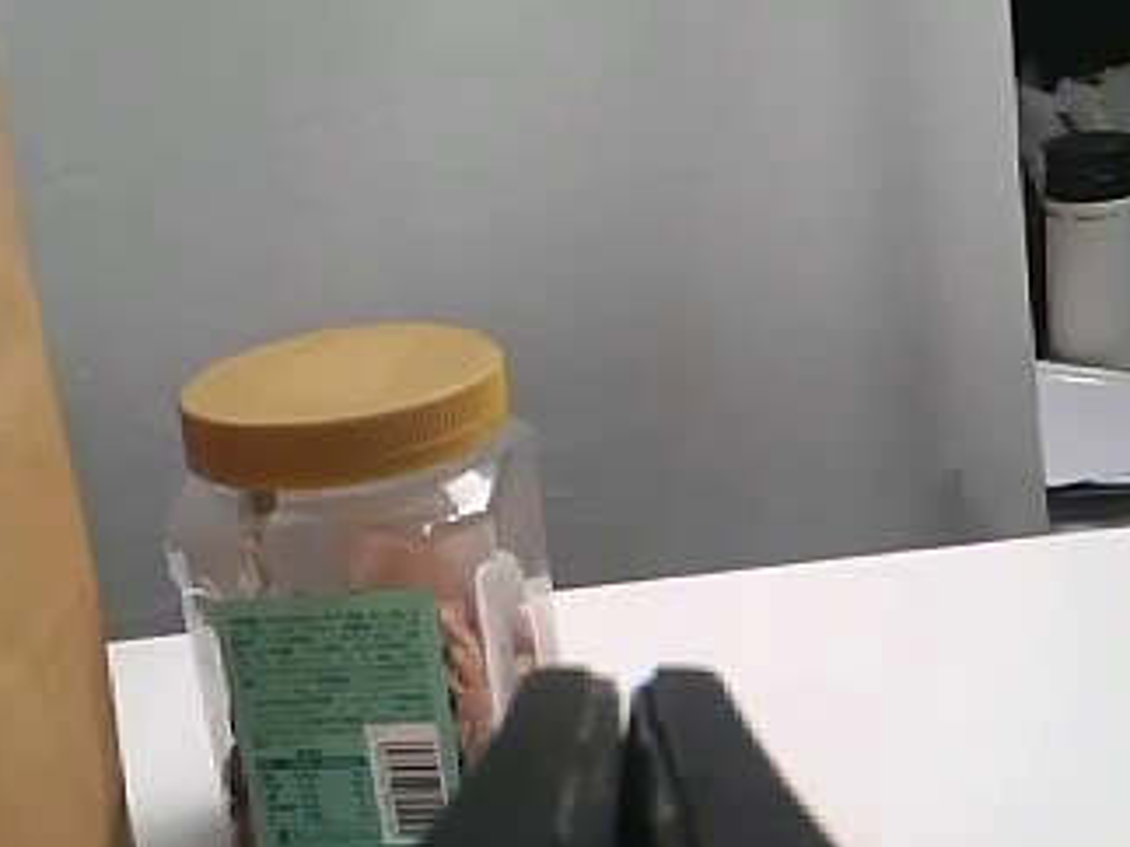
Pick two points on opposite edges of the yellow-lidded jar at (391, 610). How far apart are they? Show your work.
True span ≈ 10.4 cm
Opposite edges: (198, 656), (548, 574)
Apparent span = √((548 − 198)² + (656 − 574)²) = 359 px
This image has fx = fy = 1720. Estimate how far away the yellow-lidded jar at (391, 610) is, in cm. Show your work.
Depth = focal length × true span ÷ apparent span = 1720 × 10.4 ÷ 359 = 49.8 cm
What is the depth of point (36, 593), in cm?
43.7
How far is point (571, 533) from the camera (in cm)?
94.9
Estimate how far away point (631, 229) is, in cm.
89.0
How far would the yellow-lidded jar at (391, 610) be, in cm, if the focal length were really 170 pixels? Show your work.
Depth = focal length × true span ÷ apparent span = 170 × 10.4 ÷ 359 = 4.9 cm
